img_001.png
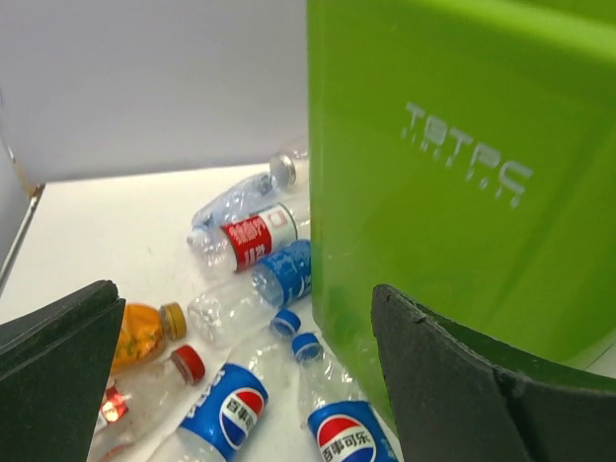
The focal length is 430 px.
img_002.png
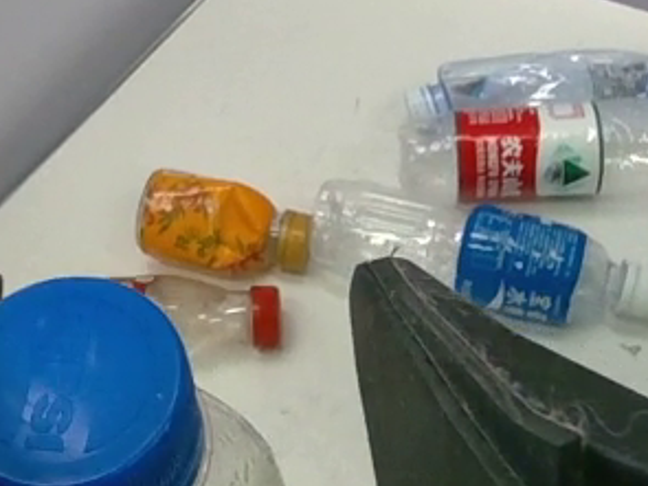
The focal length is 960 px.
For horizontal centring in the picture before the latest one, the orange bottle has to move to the right.
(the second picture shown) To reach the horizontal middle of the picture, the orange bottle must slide right.
